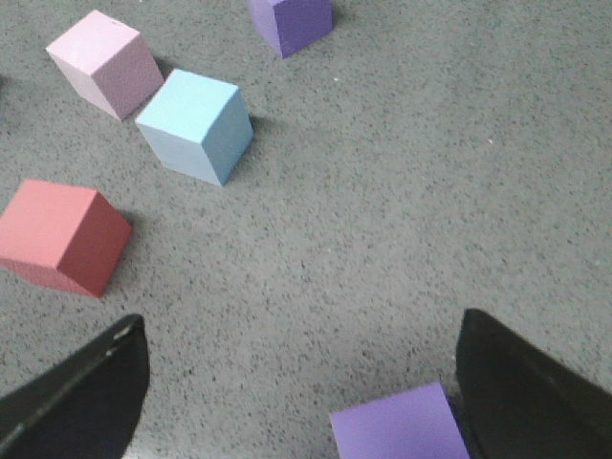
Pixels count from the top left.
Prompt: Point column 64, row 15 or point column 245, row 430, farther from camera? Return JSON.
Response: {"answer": "point column 64, row 15"}

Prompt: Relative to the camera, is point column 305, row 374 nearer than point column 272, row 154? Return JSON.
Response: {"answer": true}

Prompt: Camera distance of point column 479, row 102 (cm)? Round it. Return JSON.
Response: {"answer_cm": 41}

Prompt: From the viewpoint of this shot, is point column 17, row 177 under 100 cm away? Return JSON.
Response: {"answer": true}

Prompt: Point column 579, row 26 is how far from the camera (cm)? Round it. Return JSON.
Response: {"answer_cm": 44}

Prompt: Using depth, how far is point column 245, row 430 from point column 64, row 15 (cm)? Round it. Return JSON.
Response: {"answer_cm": 48}

